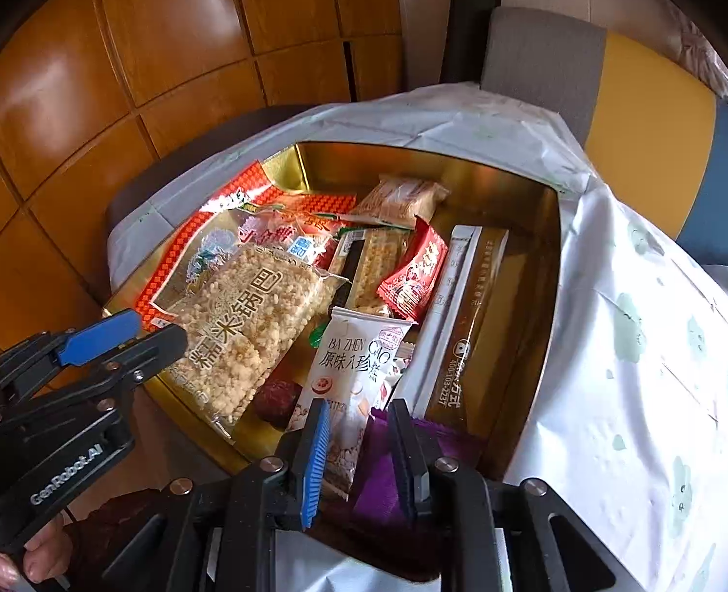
Is the surface at (157,468) more in the foreground than the surface at (301,508)?
(1) Yes
(2) No
(2) No
Which object lies further away from the lens, the surface at (567,379) or the surface at (432,87)?
(1) the surface at (432,87)
(2) the surface at (567,379)
(1) the surface at (432,87)
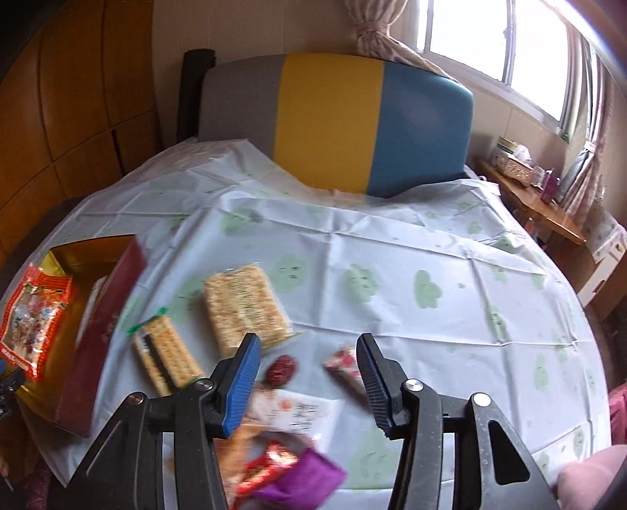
Is the surface at (268,203) more in the foreground than the surface at (270,394)?
(1) Yes
(2) No
(2) No
Which object lies further away from the lens, the surface at (391,446) or the surface at (267,207)?
(1) the surface at (391,446)
(2) the surface at (267,207)
(2) the surface at (267,207)
